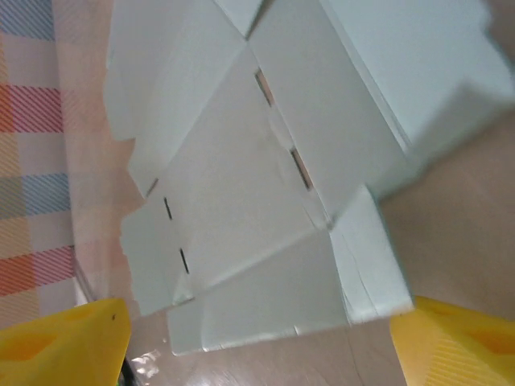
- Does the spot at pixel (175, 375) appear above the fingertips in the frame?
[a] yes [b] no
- [b] no
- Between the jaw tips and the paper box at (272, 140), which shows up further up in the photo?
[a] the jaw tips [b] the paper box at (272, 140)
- [b] the paper box at (272, 140)
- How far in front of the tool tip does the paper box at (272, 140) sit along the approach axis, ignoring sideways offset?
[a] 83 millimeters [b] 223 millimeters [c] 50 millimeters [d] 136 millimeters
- [a] 83 millimeters
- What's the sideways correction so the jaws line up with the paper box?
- right 7 millimeters
